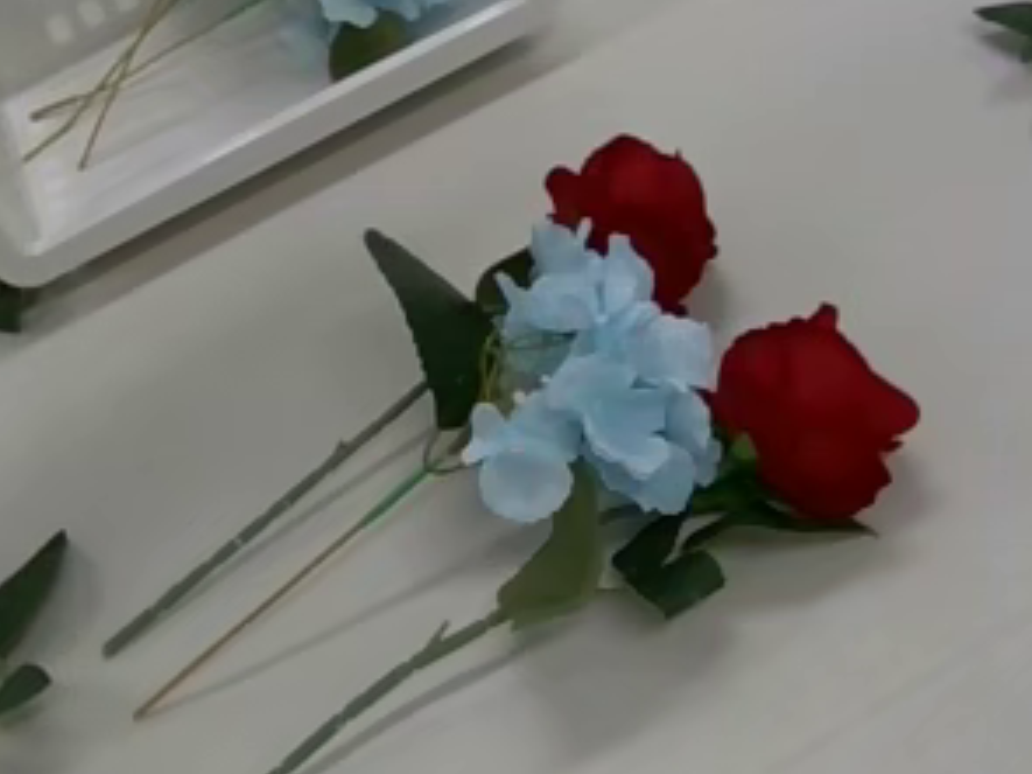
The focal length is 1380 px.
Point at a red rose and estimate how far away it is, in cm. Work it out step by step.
Location: (816, 418)
Edges: (745, 333), (879, 489)
Apparent size = √((879 - 745)² + (489 - 333)²) = 206 px
True size ≈ 7.9 cm
Distance from the camera = focal length · true size / apparent size = 1380 · 7.9 / 206 = 52.9 cm
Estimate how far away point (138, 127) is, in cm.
87.6
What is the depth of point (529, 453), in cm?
49.3
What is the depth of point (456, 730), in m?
0.530
